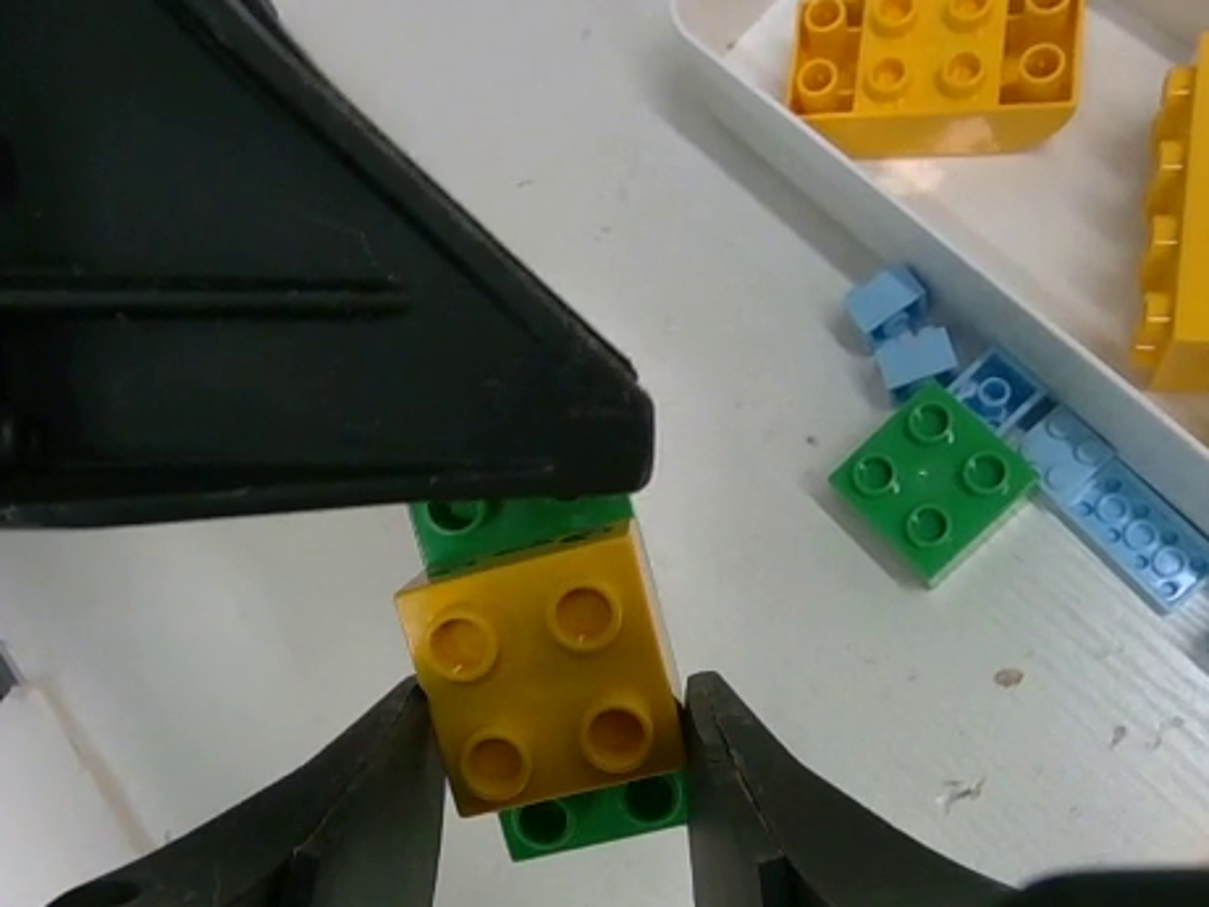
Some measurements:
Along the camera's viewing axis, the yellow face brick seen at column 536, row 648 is 5.2 in out.
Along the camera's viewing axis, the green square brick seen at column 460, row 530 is 5.5 in out.
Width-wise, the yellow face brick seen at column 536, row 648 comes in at 1.2 in.
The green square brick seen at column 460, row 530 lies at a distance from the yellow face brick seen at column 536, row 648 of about 0.8 in.
